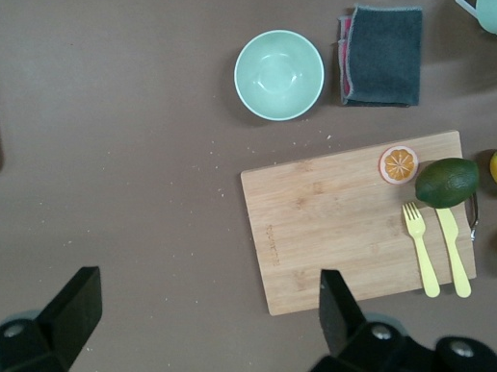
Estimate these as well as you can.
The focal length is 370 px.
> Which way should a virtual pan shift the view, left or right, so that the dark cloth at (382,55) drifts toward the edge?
left
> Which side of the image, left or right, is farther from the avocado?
left
